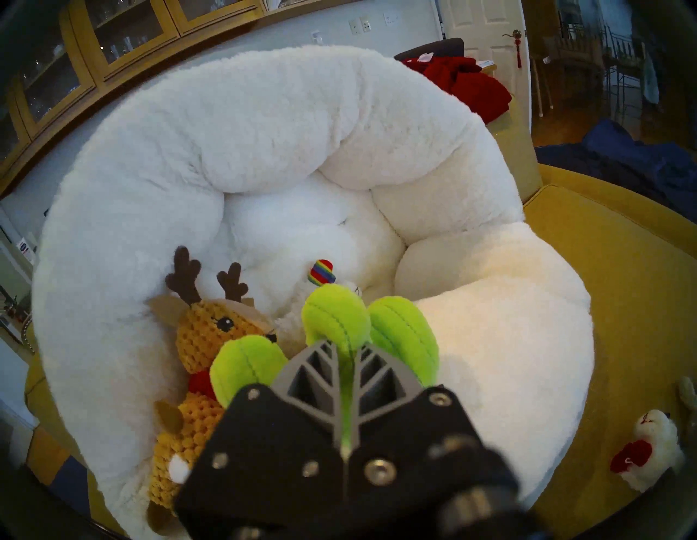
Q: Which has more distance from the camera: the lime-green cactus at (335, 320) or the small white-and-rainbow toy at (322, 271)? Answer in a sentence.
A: For the small white-and-rainbow toy at (322, 271) versus the lime-green cactus at (335, 320), the deeper object is the small white-and-rainbow toy.
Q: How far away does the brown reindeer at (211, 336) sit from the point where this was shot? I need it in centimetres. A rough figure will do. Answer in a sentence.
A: The distance between the lens and the brown reindeer at (211, 336) is 17 centimeters.
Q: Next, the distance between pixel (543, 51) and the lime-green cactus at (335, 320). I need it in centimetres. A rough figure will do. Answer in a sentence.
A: distance from pixel (543, 51) to the lime-green cactus at (335, 320) is roughly 342 centimeters
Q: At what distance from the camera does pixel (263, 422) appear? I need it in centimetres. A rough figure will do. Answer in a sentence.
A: Seen from the camera, pixel (263, 422) lies at a depth of 7 centimeters.
